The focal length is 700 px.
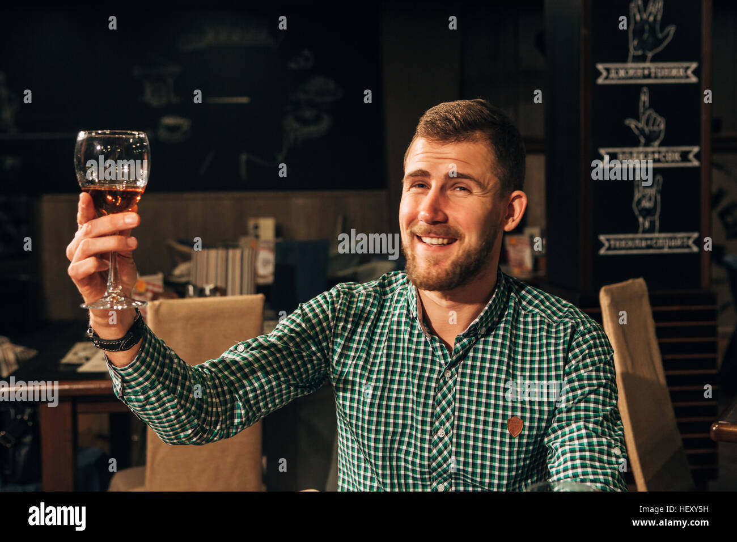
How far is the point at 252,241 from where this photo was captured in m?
4.81

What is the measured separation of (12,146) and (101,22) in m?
1.43

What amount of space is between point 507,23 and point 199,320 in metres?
5.63

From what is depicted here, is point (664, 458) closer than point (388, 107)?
Yes

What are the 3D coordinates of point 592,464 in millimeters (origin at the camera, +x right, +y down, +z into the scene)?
(343, 296, 1069)

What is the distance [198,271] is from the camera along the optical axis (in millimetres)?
3598

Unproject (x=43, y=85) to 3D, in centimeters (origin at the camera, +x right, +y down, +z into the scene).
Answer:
(-304, -173, 654)

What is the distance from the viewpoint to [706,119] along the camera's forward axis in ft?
10.5

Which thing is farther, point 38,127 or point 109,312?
point 38,127

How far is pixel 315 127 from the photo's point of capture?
695 cm

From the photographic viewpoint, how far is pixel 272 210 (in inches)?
268

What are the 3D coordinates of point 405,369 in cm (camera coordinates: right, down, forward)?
(7, 19, 131)

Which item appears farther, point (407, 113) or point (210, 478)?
point (407, 113)

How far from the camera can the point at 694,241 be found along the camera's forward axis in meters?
3.23

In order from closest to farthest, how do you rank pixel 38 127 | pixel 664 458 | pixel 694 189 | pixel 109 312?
pixel 109 312, pixel 664 458, pixel 694 189, pixel 38 127

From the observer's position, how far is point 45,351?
8.80 ft

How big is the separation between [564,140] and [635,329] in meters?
1.49

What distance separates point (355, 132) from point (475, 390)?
598 centimetres

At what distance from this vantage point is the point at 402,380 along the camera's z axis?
131 cm

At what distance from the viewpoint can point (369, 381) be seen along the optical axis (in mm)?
1321

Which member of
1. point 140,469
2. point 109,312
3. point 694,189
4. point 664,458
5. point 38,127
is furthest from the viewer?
point 38,127

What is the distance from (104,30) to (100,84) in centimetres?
51

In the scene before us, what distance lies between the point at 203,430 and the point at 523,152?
77 cm
